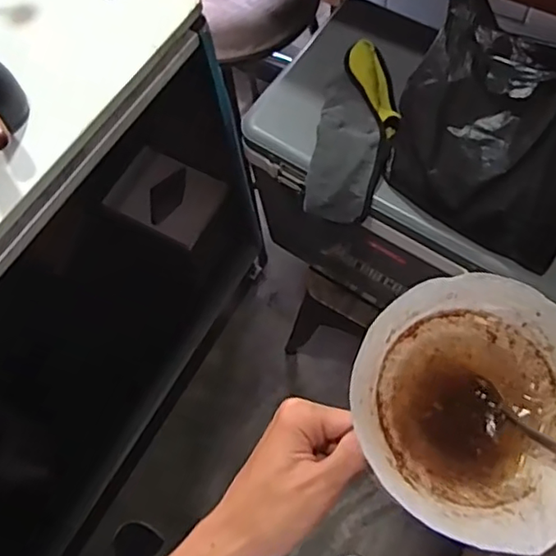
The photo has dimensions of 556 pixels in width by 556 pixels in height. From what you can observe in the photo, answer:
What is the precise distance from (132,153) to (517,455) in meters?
1.005

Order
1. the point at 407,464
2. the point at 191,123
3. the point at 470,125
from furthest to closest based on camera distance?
1. the point at 191,123
2. the point at 470,125
3. the point at 407,464

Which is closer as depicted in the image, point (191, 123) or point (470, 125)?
point (470, 125)

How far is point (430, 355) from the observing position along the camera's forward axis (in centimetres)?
33.7

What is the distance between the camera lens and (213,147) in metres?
1.195

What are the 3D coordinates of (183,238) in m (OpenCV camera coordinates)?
(-0.185, -0.089, 1.187)

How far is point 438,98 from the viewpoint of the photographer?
620mm

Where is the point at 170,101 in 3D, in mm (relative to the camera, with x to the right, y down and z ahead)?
(-213, -358, 1145)

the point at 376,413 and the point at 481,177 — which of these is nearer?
the point at 376,413

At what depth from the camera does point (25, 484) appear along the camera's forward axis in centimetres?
107.4

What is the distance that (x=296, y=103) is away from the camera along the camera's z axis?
0.781 m

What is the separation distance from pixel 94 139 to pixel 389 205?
0.366 meters

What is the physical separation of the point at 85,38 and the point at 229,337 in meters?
0.906

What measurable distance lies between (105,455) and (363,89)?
0.858 meters

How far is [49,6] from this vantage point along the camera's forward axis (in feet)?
2.442

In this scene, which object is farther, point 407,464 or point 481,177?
point 481,177

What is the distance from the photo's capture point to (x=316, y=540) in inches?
51.59

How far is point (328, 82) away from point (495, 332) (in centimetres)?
55.0

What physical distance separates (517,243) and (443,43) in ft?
0.774

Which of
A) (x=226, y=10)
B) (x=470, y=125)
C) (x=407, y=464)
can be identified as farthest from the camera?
(x=226, y=10)

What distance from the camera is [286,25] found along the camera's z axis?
958 millimetres

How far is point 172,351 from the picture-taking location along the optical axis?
1.275 m

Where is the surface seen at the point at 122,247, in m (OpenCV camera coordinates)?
(-0.268, -0.063, 1.052)
